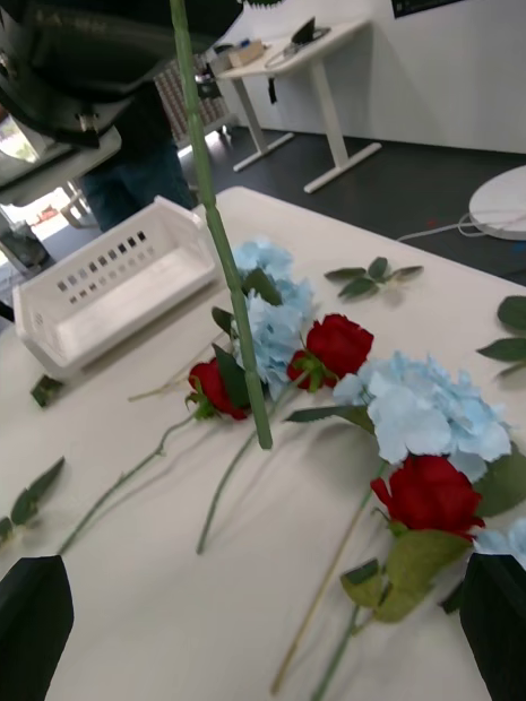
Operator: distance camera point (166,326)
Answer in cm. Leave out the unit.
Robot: 80
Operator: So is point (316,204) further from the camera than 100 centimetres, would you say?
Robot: Yep.
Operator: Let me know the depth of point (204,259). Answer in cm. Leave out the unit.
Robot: 86
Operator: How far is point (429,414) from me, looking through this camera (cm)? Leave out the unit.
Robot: 36
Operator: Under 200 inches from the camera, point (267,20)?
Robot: Yep.
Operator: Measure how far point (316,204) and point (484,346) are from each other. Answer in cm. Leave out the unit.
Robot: 234
